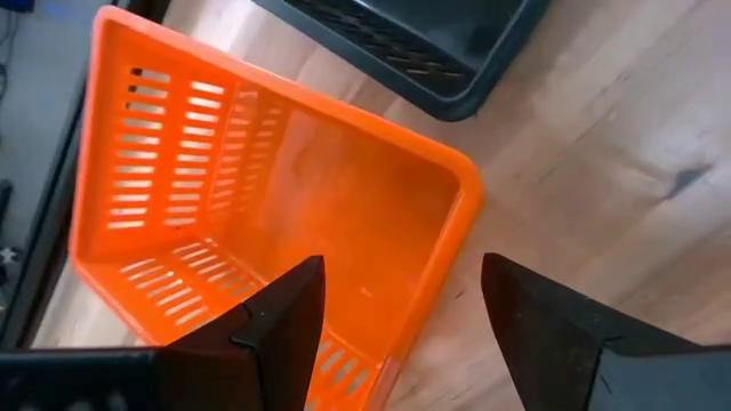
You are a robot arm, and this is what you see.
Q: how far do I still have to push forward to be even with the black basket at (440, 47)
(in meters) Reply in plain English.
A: 0.053m in the pointing direction.
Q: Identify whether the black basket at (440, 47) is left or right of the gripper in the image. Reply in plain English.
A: Looks like right.
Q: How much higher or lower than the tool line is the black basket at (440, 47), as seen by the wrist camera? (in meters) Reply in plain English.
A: Moving 0.063m up aligns it.
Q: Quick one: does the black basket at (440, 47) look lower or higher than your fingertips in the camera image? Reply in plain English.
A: In the camera image, the black basket at (440, 47) appears higher than the fingertips.
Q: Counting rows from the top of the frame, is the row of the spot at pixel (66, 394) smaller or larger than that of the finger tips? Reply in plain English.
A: The row number is larger for the spot at pixel (66, 394).
